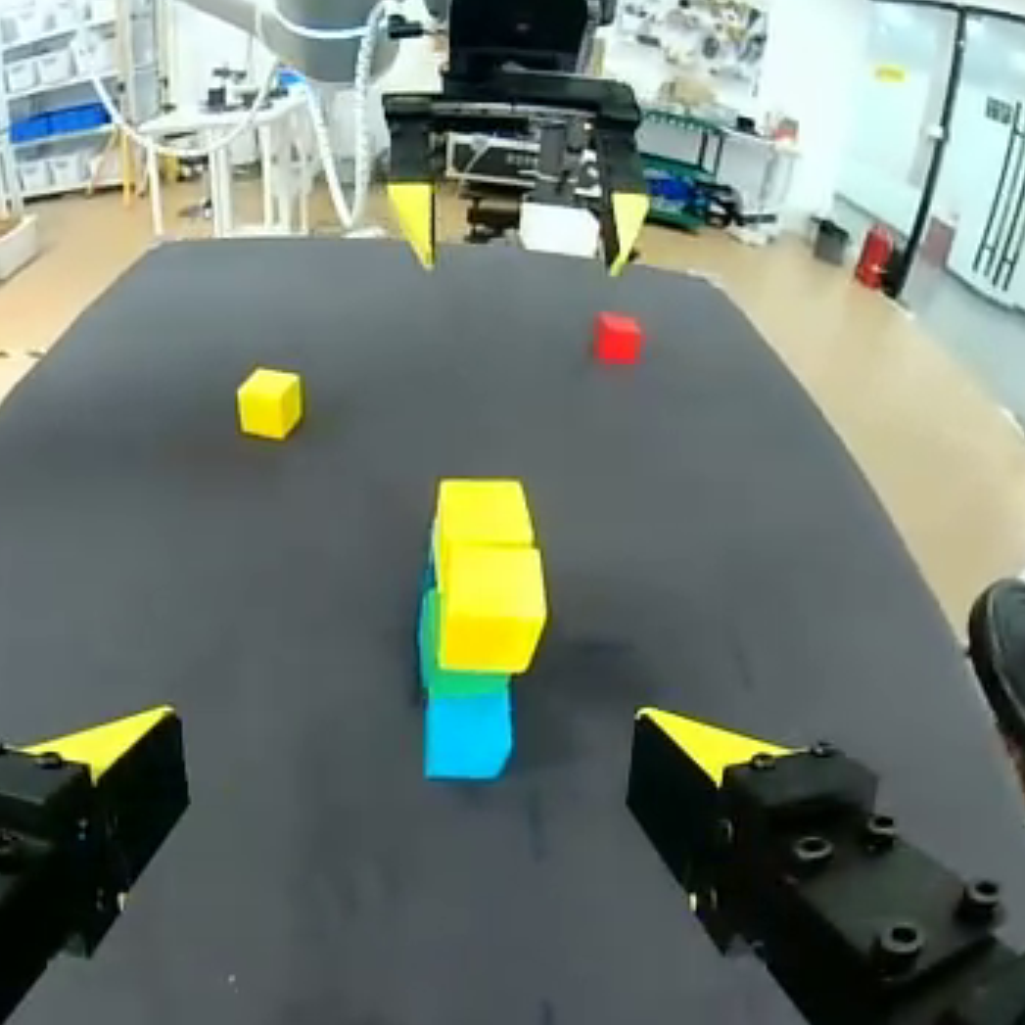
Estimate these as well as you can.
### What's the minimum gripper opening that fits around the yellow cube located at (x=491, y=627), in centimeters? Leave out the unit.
3.1

